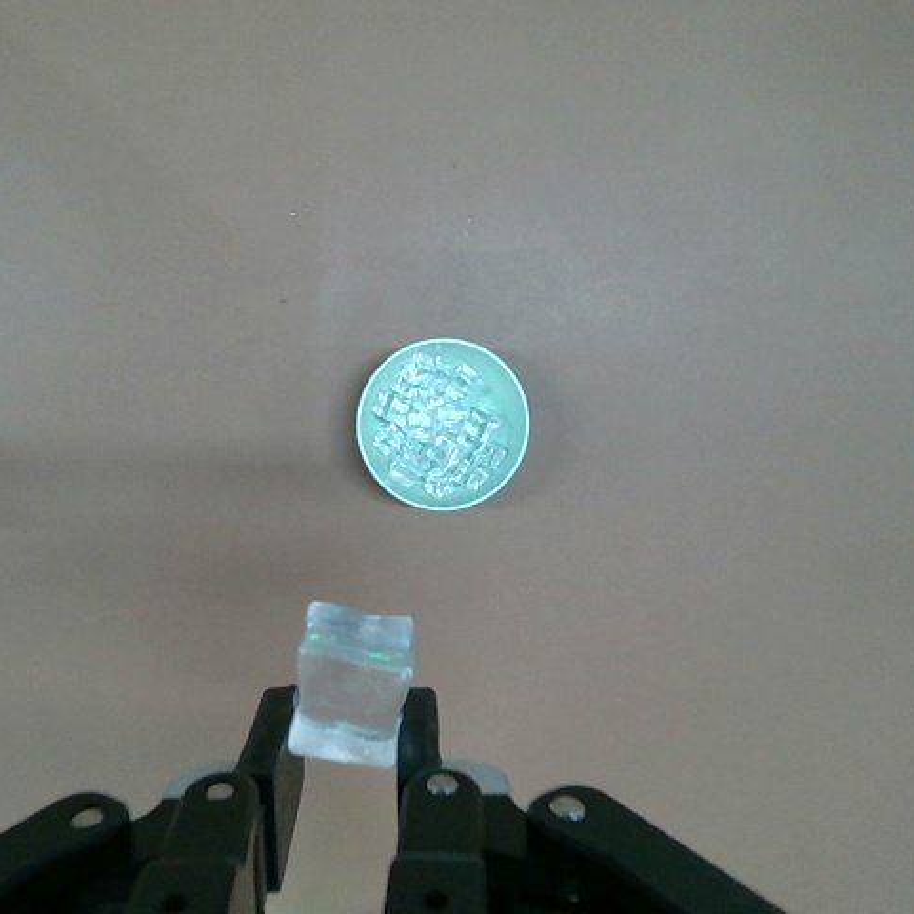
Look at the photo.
As seen in the frame, should the cube @ (351, 680) be carried up or down to reach the bowl @ (366, 423)? up
Is the 0.01 m opening of the gripper too small for the cube @ (351, 680)? yes
With the bowl @ (366, 423) as the destination, does the cube @ (351, 680) travel closer to the camera or farther from the camera? farther
